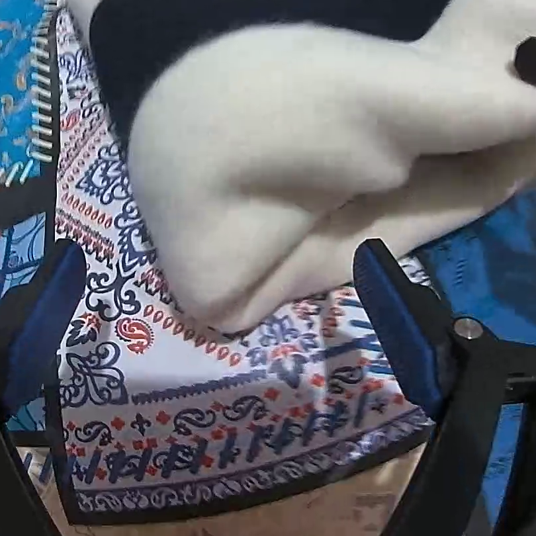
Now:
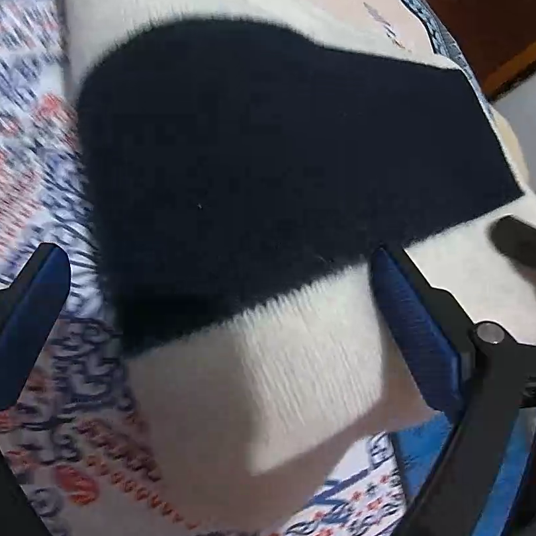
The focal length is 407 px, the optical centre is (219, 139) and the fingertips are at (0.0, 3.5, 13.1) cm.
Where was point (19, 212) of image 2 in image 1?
[92, 142]
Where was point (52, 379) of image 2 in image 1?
[118, 245]
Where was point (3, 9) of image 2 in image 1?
[64, 20]
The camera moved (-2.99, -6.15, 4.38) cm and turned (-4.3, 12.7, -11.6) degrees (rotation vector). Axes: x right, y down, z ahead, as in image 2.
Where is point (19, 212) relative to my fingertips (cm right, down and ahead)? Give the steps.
Same point in image 1: (92, 142)
Lens distortion: noticeable, but triangulation still works here
With the camera's turn undone = (92, 142) rotated by (4.3, -12.7, 11.6) degrees = (-11, 72)
Disparity in y = 72 - 212 = -140 px
Pixels from centre = 72 - 139 = -67 px
Depth = (focal length * move down - pixels from centre * move ahead) / disparity = (407 * (-6.15) - (-67) * 4.38) / (-140) = (-2503.05 - (-293.46)) / (-140) = -2209.59 / (-140) = 15.8 cm
Right of the camera ≈ -8.6 cm
Down from the camera ≈ 3.2 cm
From the fingertips = (right, down, depth) - fingertips = (-8.6, 3.2, 15.8) - (0.0, 3.5, 13.1) = (-8.6, -0.3, 2.7) cm
Would closing now pinch that exact spot? no
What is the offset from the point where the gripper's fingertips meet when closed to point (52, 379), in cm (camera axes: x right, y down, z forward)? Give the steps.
Same point in image 1: (118, 245)
Lens distortion: too large to triangulate
Estimated depth ≈ 11.2 cm
Right of the camera ≈ -5.6 cm
Down from the camera ≈ 8.1 cm
From the fingertips = (right, down, depth) - fingertips = (-5.6, 8.1, 11.2) - (0.0, 3.5, 13.1) = (-5.6, 4.6, -1.9) cm
Would closing now pinch that exact spot? no
